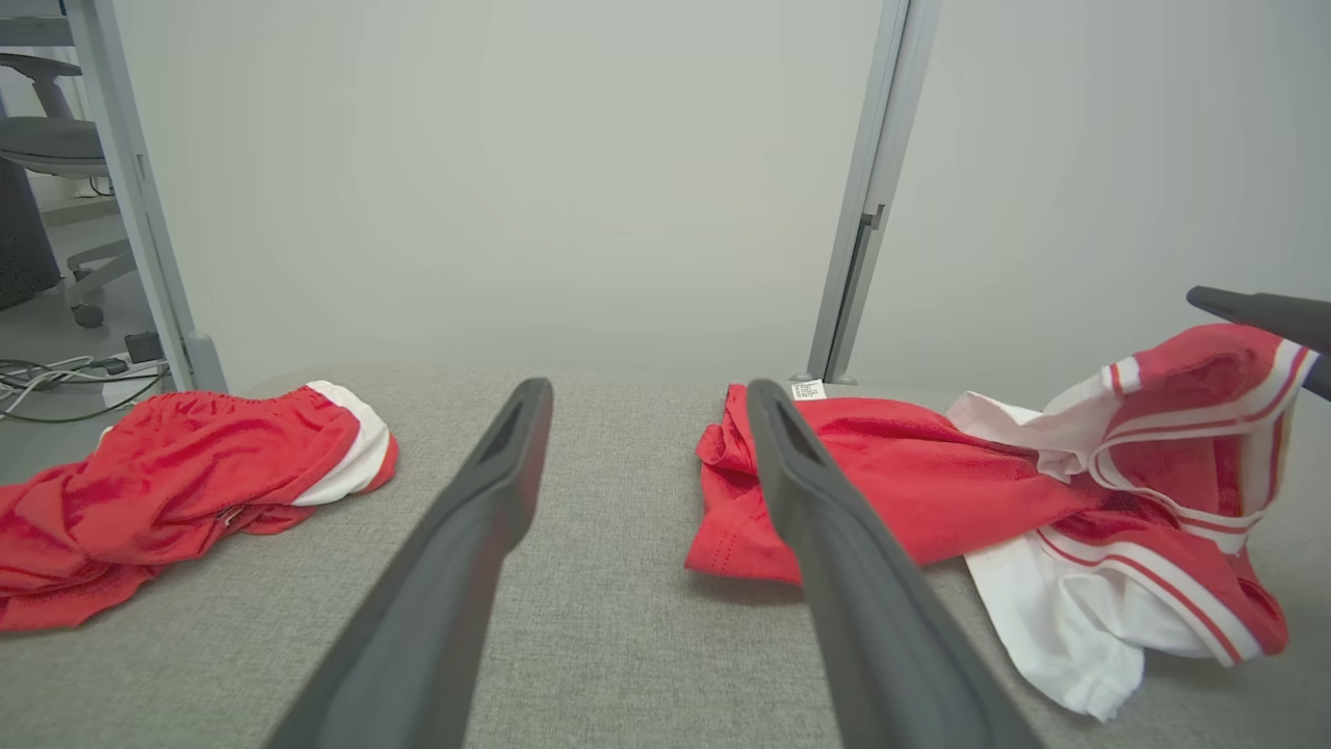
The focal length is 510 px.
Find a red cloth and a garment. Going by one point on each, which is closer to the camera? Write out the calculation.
Red cloth: at (936, 476), depth ≈ 29.8 cm
Garment: at (1120, 580), depth ≈ 24.3 cm
Depths: 24.3 < 29.8
Closer: garment
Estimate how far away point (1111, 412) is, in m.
0.275
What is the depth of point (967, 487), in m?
0.289
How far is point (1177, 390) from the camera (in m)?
0.255
